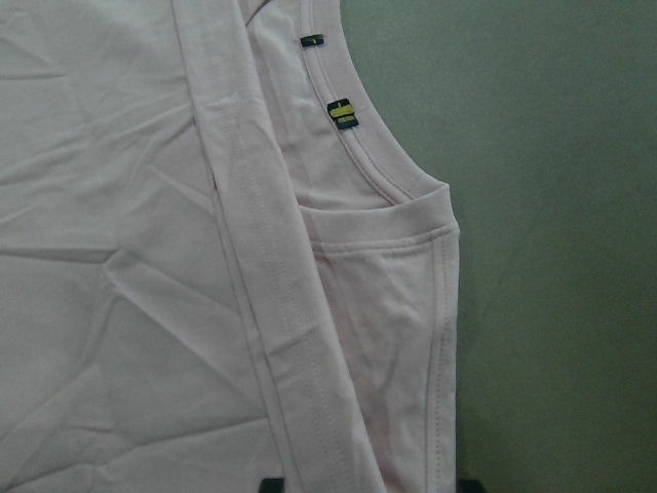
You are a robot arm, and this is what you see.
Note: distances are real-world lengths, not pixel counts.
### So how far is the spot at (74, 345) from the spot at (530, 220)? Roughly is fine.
The direct distance between the spot at (74, 345) and the spot at (530, 220) works out to 218 millimeters.

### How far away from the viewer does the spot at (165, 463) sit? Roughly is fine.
The z-distance from the camera to the spot at (165, 463) is 199 millimeters.

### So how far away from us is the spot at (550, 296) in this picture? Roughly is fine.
The photo places the spot at (550, 296) at a depth of 209 millimeters.

